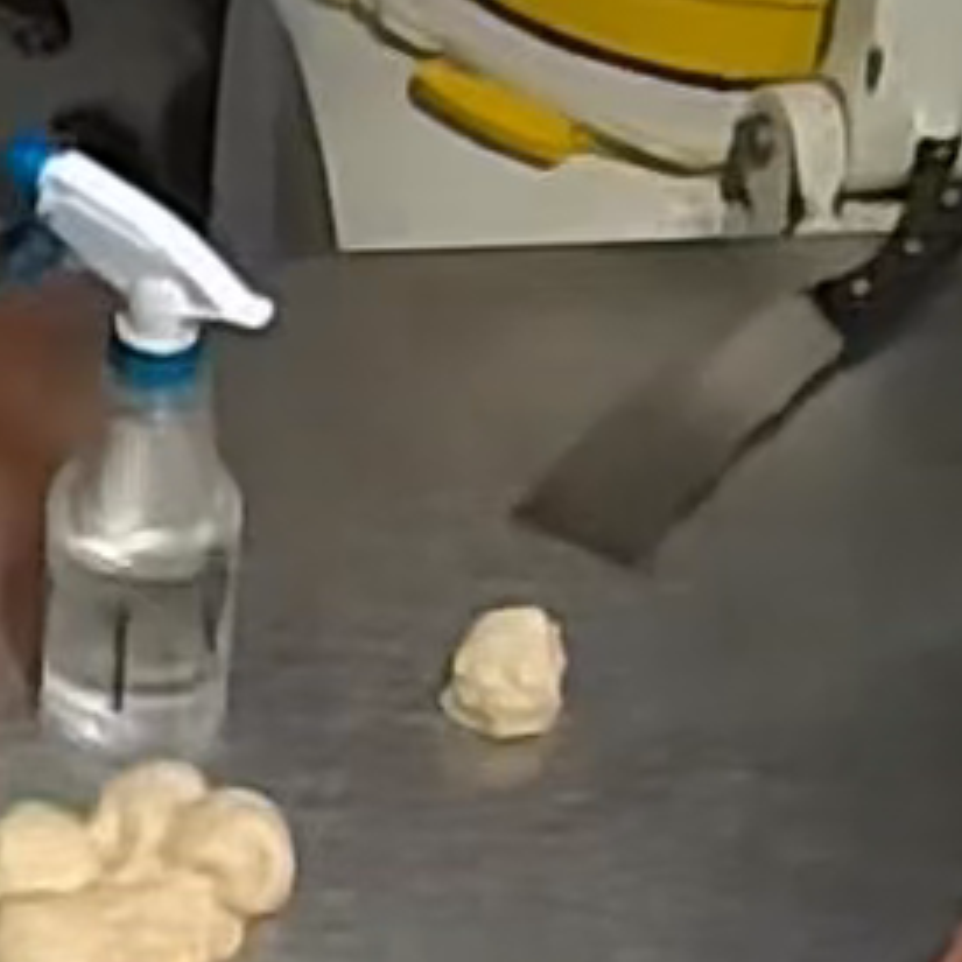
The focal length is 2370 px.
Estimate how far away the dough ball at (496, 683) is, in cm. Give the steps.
Opposite edges: (504, 606), (504, 745)
Physical size: about 5.3 cm
Apparent size = 745 - 606 = 139 px
Distance = focal length * physical size / apparent size = 2370 * 5.3 / 139 = 90.4 cm
